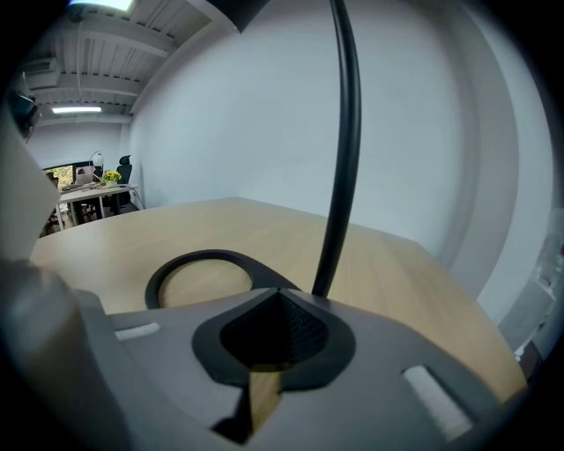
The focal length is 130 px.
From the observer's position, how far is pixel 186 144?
1271mm

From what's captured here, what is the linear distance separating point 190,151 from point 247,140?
816 mm

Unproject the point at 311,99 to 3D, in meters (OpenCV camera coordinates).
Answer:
(0.217, -0.910, 0.765)

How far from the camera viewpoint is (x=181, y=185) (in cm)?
155.3

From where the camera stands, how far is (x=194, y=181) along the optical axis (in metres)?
1.45

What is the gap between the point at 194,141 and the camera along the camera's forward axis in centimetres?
122.0

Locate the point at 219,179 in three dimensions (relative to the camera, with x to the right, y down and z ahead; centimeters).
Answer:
(-67.1, -47.2, 132.5)

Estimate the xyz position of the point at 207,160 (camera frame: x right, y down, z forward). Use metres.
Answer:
(-0.817, -0.682, 1.272)

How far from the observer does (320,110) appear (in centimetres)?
78.3

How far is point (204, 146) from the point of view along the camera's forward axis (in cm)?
121.3

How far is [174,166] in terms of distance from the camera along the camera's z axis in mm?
1466

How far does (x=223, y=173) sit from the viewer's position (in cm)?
127.8

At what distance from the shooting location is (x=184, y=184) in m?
1.53
